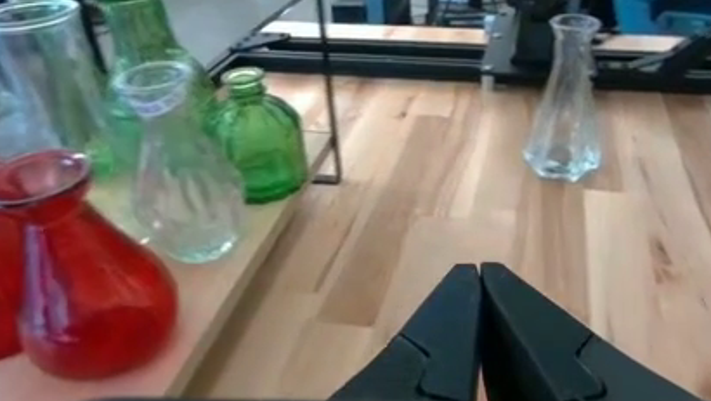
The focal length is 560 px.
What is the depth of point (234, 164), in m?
0.373
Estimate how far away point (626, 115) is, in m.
0.581
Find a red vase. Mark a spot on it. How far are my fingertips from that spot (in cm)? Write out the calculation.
Where the fingertips would meet: pixel (484, 291), depth: about 11.0 cm
Red vase: pixel (99, 311), depth: about 24.6 cm
Ahead = object depth - fingertip depth = 24.6 - 11.0 = 13.6 cm
Right of the fingertips: about -15.7 cm
Down from the fingertips: about 3.3 cm
Distance = sqrt(ahead^2 + right^2 + down^2) = sqrt(13.6^2 + (-15.7)^2 + 3.3^2) = 21.0 cm
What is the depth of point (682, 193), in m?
0.463
